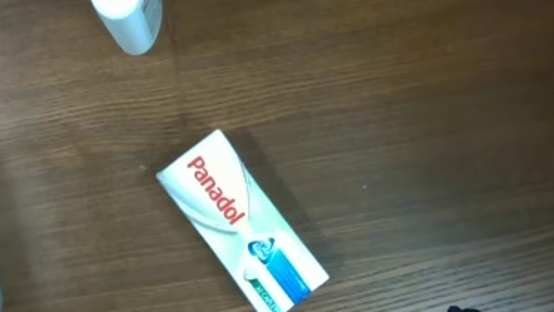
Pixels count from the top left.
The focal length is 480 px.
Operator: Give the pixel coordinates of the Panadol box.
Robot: (242, 226)
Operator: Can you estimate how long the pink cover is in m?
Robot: Pink cover not visible.
